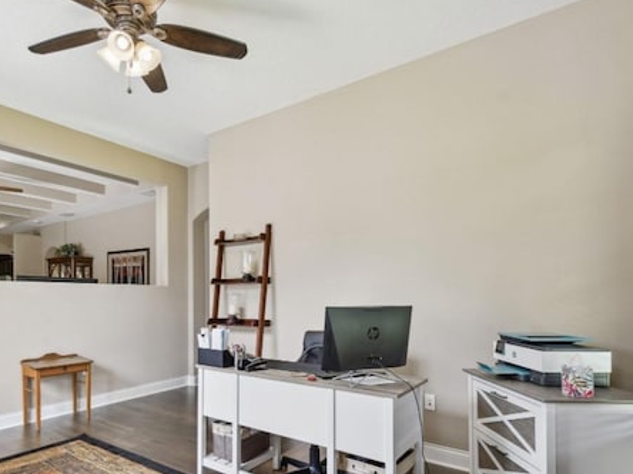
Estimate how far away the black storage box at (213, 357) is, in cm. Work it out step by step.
Edges: (197, 357), (234, 359)
Actual size: about 23.5 cm
Size in pixels = sqrt((234 - 197)^2 + (359 - 357)^2) = 37 px
Focal length: about 400 px
Distance = focal length * actual size / size in pixels = 400 * 23.5 / 37 = 254.1 cm
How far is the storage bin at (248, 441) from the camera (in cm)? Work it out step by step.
Edges: (210, 431), (269, 446)
Actual size: about 39.6 cm
Size in pixels = sqrt((269 - 210)^2 + (446 - 431)^2) = 61 px
Distance = focal length * actual size / size in pixels = 400 * 39.6 / 61 = 259.7 cm
